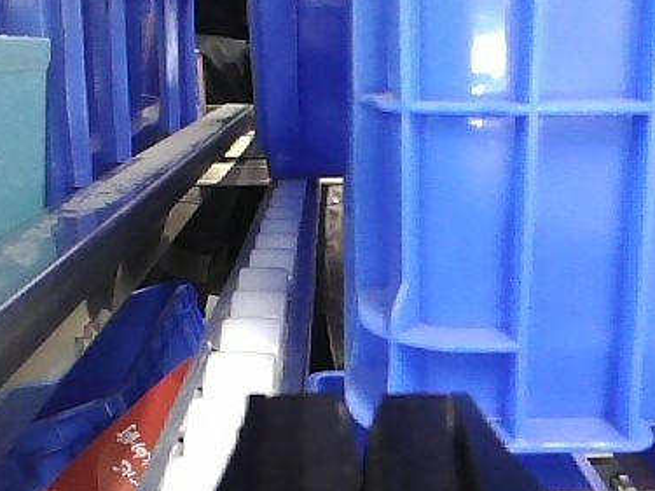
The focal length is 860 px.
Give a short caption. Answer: Blue plastic bins beside white rollers
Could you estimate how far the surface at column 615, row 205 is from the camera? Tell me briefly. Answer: About 21.1 centimeters.
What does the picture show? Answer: A gripper's dark fingertips in front of a large blue plastic bin, with a row of white rollers, metal rails and more blue bins around it.
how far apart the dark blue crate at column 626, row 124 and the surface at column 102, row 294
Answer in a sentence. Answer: It's about 31.3 centimeters.
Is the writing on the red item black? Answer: No, the writing on the red item is white.
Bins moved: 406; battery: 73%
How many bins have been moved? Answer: 406 bins
